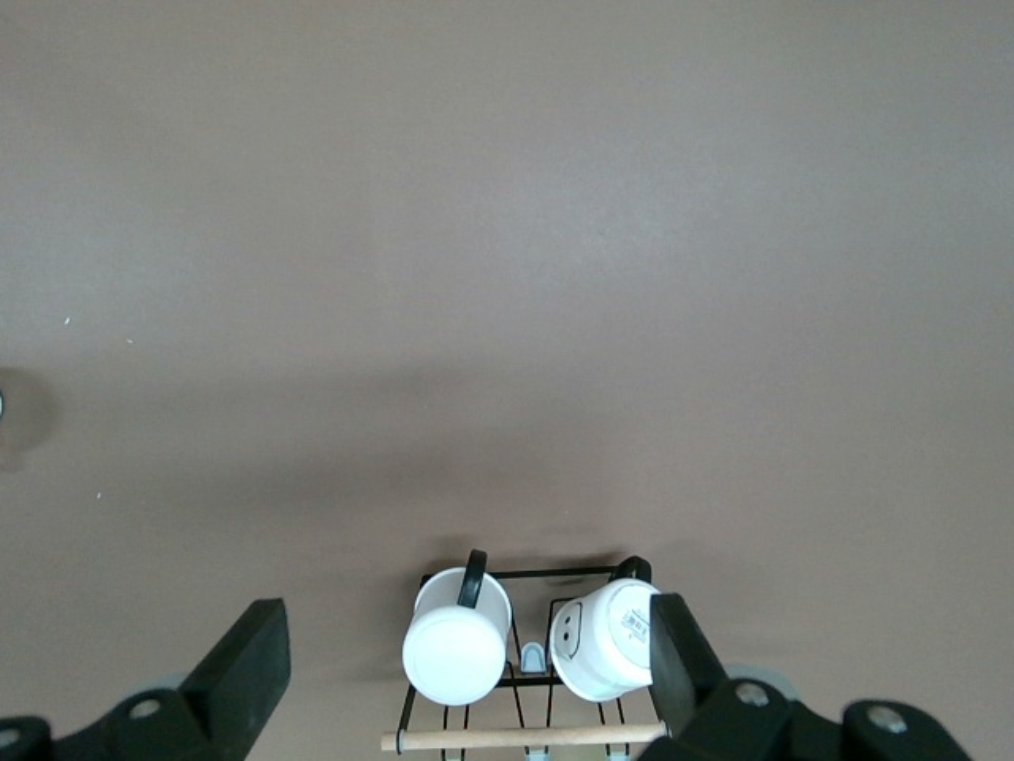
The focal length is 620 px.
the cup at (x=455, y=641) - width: 8 centimetres.
